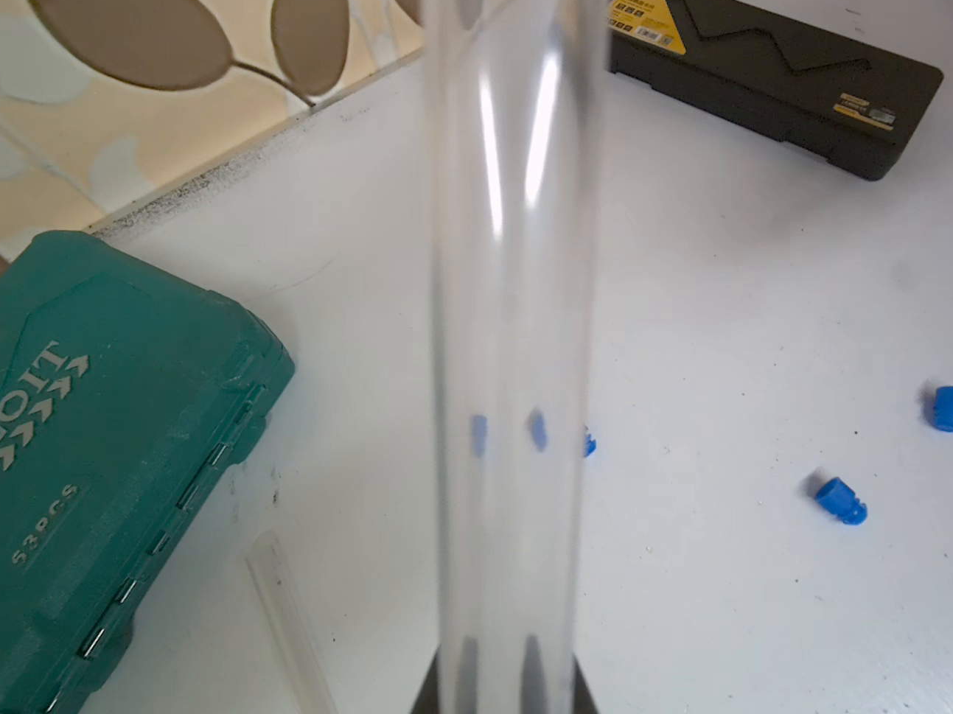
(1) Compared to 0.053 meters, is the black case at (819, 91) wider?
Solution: Yes.
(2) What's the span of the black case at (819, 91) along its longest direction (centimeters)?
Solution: About 22.4 centimeters, I think.
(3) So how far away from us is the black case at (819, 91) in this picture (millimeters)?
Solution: The black case at (819, 91) sits about 342 millimeters away.
